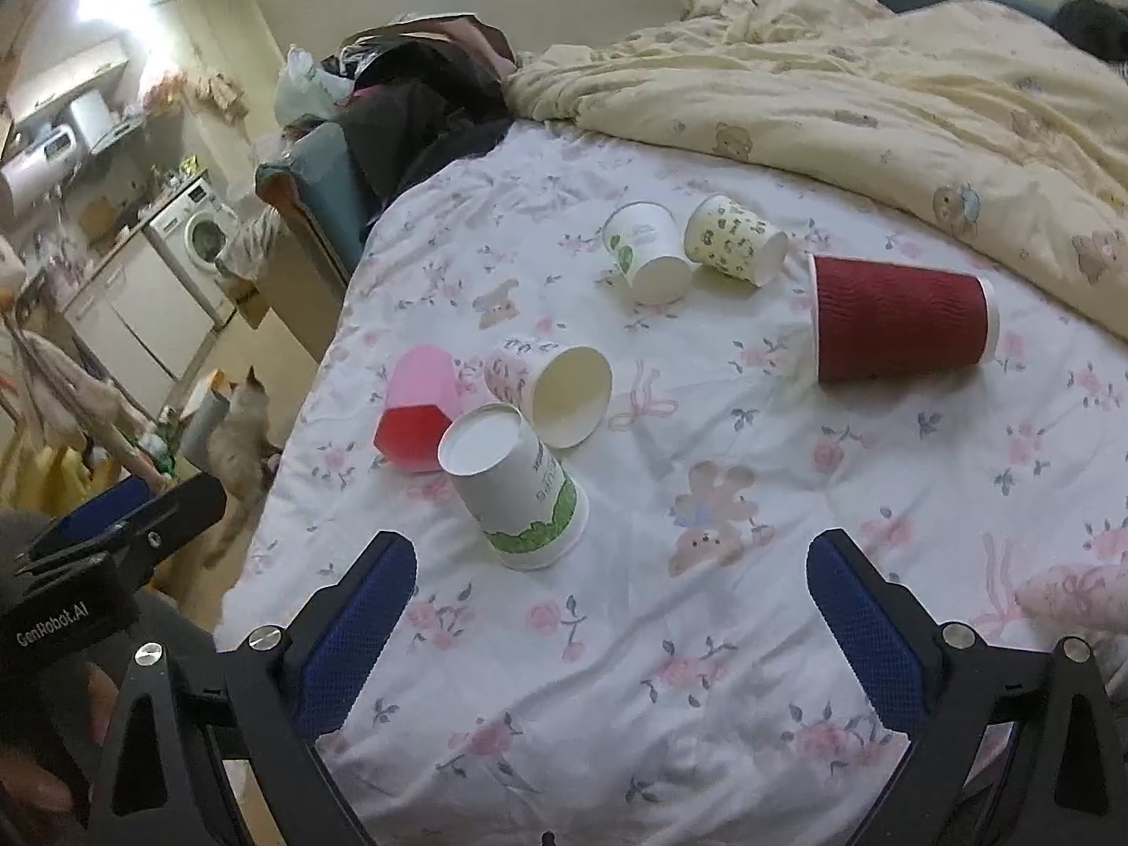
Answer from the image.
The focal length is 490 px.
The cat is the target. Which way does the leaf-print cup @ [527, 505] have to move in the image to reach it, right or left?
left
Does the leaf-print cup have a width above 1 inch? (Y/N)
Y
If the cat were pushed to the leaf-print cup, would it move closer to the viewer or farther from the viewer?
closer
